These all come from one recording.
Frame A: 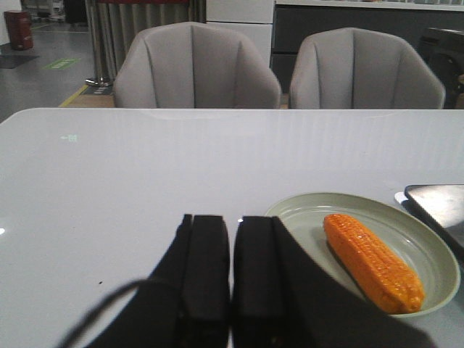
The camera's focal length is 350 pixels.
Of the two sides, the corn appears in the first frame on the right.
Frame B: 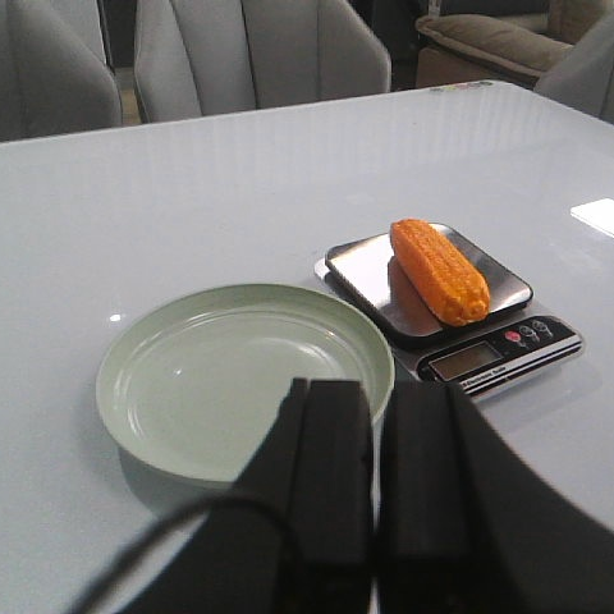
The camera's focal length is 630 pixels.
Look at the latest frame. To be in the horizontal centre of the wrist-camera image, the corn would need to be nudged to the left.
